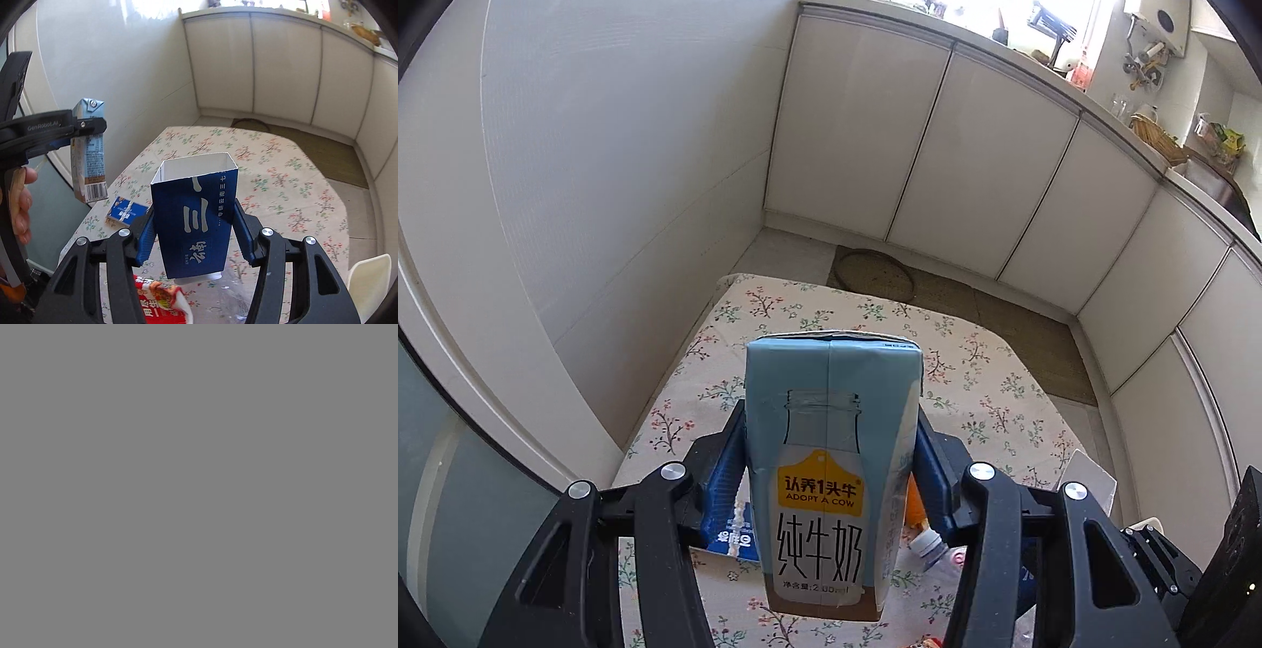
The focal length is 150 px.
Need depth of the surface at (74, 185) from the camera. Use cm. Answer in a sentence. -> The surface at (74, 185) is at a depth of 13.9 cm.
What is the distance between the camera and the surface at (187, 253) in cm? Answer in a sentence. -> The surface at (187, 253) is at a depth of 10.7 cm.
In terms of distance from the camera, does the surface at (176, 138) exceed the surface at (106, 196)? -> yes
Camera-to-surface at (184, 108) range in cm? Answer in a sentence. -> In this image, the depth of the surface at (184, 108) is roughly 91.5 cm.
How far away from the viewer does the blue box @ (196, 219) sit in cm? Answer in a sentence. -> The camera sees the blue box @ (196, 219) at a depth of 10.0 cm.
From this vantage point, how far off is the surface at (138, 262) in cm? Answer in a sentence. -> Measured from the camera, the surface at (138, 262) is 6.1 cm away.
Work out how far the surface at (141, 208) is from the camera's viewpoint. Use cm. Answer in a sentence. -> From the viewpoint of this photo, the surface at (141, 208) is 30.1 cm away.
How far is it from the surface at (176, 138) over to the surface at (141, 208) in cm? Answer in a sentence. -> The surface at (141, 208) lies at a distance from the surface at (176, 138) of about 26.1 cm.
